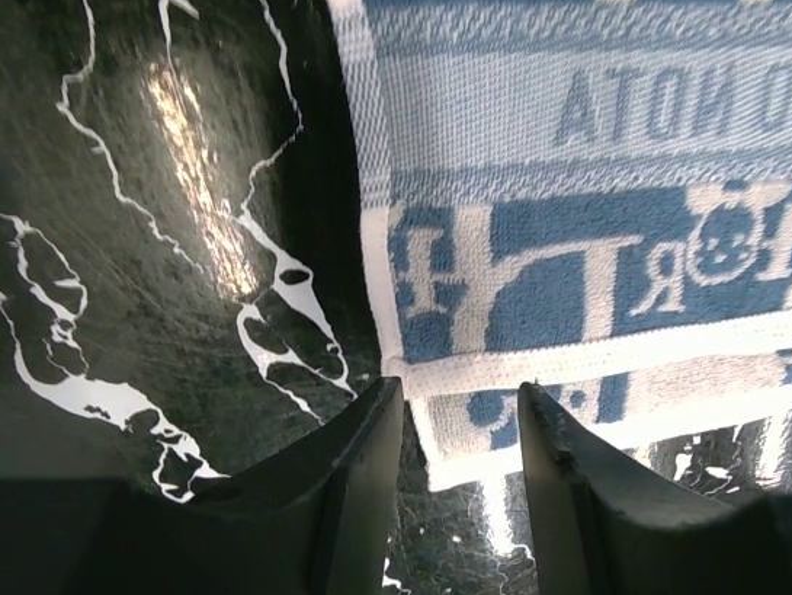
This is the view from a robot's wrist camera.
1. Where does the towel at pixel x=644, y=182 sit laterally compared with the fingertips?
4.8 cm to the right.
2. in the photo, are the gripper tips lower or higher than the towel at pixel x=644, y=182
Lower.
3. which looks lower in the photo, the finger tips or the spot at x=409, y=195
The finger tips.
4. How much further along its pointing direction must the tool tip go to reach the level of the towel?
Approximately 4.4 cm.
